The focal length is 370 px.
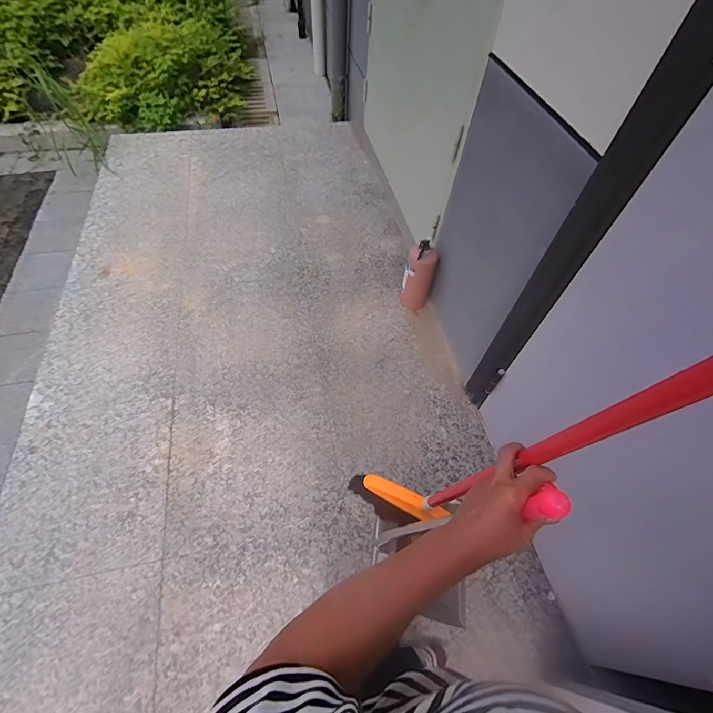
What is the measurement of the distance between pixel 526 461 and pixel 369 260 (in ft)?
5.787

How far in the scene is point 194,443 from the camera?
1.436 m

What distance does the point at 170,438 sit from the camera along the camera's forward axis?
1440 millimetres

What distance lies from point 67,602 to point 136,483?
0.374 m

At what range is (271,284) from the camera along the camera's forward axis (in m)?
1.930

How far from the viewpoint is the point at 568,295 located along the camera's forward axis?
0.968 metres

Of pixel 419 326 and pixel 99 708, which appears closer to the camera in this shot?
pixel 99 708

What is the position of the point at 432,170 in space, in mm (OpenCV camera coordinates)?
(386, -944, 1894)

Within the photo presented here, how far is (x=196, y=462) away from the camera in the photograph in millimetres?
1397

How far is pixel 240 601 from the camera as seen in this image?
1172 mm

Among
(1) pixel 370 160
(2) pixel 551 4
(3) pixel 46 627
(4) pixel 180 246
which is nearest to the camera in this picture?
(2) pixel 551 4

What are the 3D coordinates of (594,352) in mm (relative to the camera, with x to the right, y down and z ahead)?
(642, -11, 1006)

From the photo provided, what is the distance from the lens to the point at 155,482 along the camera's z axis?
1.355 meters

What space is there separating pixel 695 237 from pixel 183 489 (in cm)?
155.3

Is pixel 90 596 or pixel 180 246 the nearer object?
pixel 90 596

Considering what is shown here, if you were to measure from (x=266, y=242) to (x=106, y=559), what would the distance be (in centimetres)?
161.5

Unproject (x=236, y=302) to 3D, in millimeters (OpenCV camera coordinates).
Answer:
(-598, -271, 1856)

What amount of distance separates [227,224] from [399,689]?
227.6cm

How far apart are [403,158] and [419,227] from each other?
0.448m

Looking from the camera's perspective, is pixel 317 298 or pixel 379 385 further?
pixel 317 298

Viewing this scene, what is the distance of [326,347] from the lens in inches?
67.81

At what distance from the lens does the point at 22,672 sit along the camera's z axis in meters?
1.056

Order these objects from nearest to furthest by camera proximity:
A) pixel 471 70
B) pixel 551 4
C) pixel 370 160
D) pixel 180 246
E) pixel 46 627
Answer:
pixel 551 4 < pixel 46 627 < pixel 471 70 < pixel 180 246 < pixel 370 160
